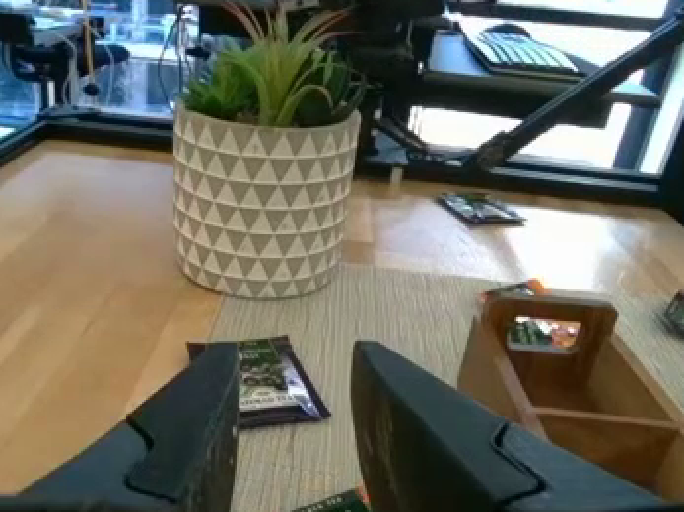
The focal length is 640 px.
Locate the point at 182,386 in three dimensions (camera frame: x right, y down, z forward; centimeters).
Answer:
(-2.1, 1.7, 8.0)

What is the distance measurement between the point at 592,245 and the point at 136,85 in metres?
2.578

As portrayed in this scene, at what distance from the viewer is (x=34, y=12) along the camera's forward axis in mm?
1967

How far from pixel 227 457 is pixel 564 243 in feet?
1.973

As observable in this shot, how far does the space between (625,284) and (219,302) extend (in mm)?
342

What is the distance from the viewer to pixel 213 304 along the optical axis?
0.442 m

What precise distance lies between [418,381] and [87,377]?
0.307 meters

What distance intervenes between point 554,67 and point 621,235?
509 millimetres

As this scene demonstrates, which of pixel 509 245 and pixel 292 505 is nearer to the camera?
pixel 292 505

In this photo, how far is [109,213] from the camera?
0.559m

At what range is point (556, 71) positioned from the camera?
108.4 cm

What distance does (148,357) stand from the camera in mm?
375

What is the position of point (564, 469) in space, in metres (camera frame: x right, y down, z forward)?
(0.022, 0.021, 0.067)

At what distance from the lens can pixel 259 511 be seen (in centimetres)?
28.2

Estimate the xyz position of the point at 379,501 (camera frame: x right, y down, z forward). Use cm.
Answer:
(0.5, 3.5, 9.2)

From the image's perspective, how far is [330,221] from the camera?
1.507 ft

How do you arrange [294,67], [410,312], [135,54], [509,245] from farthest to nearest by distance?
[135,54]
[509,245]
[410,312]
[294,67]

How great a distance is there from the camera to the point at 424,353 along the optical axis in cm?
42.4

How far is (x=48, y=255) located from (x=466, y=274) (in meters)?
0.337

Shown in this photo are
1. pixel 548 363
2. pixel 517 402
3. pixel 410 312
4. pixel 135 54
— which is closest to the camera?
pixel 517 402

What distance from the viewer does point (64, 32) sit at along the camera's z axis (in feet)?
6.409

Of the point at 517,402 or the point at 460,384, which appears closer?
the point at 517,402

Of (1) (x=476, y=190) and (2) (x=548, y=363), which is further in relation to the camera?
(1) (x=476, y=190)
